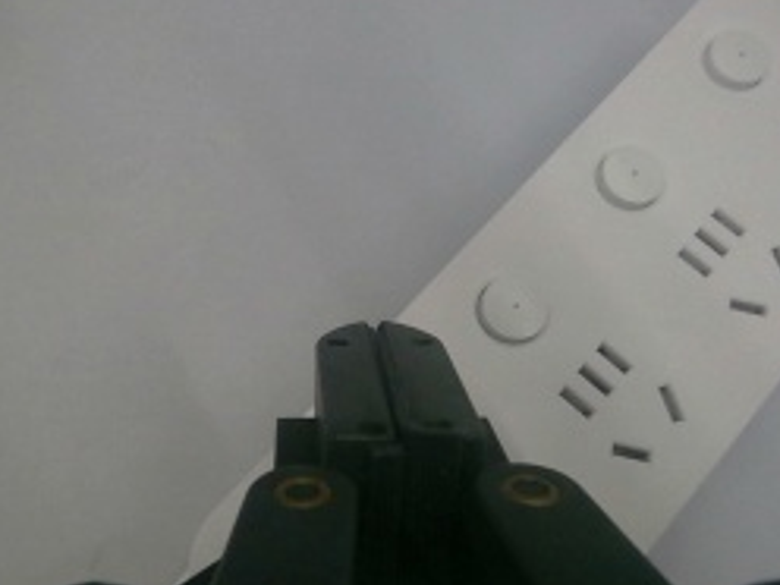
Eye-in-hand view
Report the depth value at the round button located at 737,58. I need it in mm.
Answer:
161 millimetres.
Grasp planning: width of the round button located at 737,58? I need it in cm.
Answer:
1.5 centimetres.
